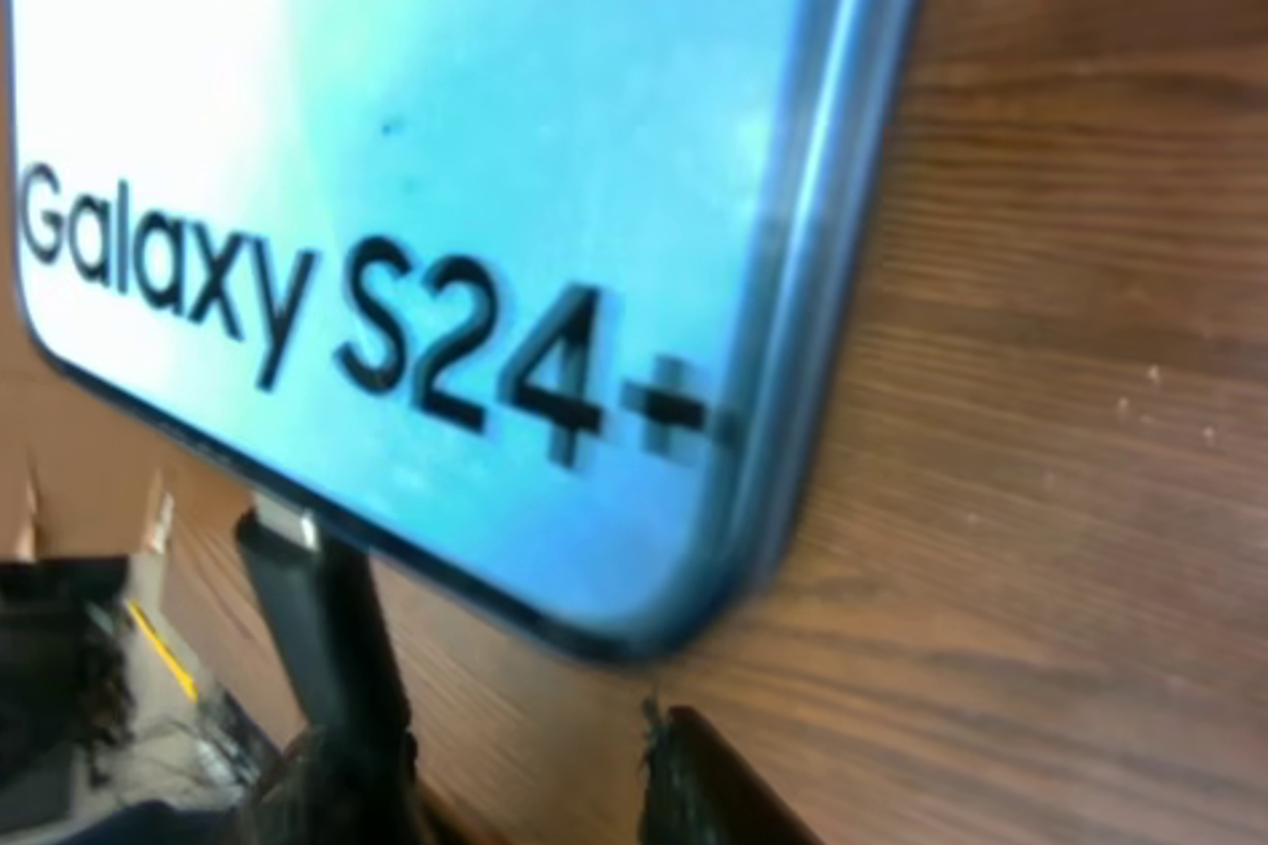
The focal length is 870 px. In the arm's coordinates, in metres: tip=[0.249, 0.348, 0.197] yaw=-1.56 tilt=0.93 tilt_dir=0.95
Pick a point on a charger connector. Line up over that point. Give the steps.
Charger connector: at (298, 557)
Where the gripper would land: (1095, 594)
Gap right in the image ≈ 0.008 m (as if seen from straight overhead; perspective puts the point's pixel left of the landing spot)
Gap up in the image ≈ 0.023 m
Image right, in the arm's axes = (cos(yaw), sin(yaw)) = (cos(-1.56), sin(-1.56)) = (0.011, -1.000)
Image up, in the arm's axes = (-sin(yaw), cos(yaw)) = (1.000, 0.011)
Move = gap right × image right + gap up × image up = 0.008 × (0.011, -1.000) + 0.023 × (1.000, 0.011) = (0.023, -0.008) m
Goal = tip + move = (0.249, 0.348) + (0.023, -0.008) = (0.272, 0.340) m
Distance to move = √(0.023² + (-0.008)²) = 0.024 m
Already lined up (within 0.02 m)? 0.024 ≥ 0.02, so no
